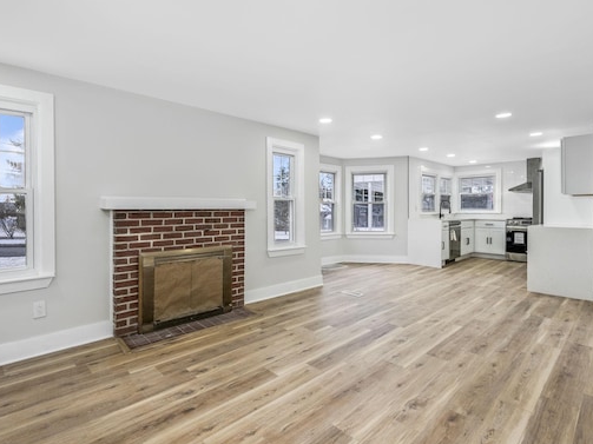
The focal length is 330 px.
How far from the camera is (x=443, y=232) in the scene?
7.36m

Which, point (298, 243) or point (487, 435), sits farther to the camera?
point (298, 243)

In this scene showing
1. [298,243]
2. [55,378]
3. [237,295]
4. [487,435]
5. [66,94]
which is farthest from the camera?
[298,243]

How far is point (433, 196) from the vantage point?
8.72 meters

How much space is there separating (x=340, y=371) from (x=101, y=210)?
261 centimetres

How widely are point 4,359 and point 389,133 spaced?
17.8 feet

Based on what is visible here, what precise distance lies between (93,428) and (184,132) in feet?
9.52

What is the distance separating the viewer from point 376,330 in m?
3.49

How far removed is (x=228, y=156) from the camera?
4096mm

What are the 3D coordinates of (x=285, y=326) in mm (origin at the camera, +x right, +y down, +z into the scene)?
(-128, 1129, 3518)

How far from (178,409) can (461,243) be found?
306 inches

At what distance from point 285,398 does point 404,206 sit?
622 cm

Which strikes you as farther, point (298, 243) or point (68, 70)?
point (298, 243)

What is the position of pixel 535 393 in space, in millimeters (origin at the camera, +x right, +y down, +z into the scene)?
(1624, 1184, 2403)

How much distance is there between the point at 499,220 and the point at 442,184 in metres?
1.56

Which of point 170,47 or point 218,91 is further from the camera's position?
point 218,91

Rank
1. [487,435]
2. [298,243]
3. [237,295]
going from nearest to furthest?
[487,435], [237,295], [298,243]

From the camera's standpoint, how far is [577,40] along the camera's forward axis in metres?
2.53

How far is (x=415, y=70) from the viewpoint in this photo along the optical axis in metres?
2.94

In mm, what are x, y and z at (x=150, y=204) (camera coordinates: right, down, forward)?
(-1479, -175, 3194)

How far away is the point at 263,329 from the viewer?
343cm

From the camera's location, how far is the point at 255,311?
13.1 feet

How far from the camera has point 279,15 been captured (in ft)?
6.73
